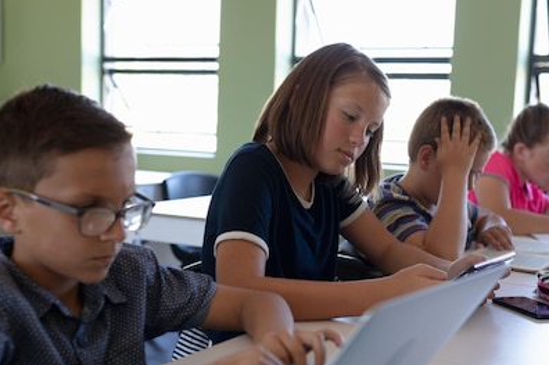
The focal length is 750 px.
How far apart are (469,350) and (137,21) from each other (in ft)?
15.9

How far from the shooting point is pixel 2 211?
36.7 inches

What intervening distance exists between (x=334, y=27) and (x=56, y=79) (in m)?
2.10

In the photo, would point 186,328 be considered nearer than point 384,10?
Yes

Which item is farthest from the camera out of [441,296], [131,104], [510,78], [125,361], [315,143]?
[131,104]

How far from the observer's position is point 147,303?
1.09 m

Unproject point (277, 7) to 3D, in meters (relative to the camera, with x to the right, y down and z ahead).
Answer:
(0.02, -1.07, 4.66)

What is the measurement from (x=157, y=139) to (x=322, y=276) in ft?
13.5

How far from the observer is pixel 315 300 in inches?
47.7

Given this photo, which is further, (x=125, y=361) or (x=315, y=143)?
(x=315, y=143)

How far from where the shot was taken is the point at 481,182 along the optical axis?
2610mm

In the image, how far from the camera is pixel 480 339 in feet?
3.68

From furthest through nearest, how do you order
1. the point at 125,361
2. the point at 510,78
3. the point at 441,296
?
the point at 510,78 → the point at 125,361 → the point at 441,296

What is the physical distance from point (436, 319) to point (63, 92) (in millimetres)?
568

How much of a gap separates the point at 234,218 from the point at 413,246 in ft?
1.92

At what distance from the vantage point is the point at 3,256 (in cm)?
93

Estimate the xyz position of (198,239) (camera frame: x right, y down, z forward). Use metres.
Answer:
(-0.27, 0.21, 2.71)

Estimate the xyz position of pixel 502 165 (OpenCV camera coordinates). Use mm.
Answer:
(855, -63, 2769)

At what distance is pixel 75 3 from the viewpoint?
17.9ft

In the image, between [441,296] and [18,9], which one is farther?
[18,9]

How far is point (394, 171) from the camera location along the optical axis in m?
4.48

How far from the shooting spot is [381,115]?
1.49 metres

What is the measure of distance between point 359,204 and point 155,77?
13.2ft
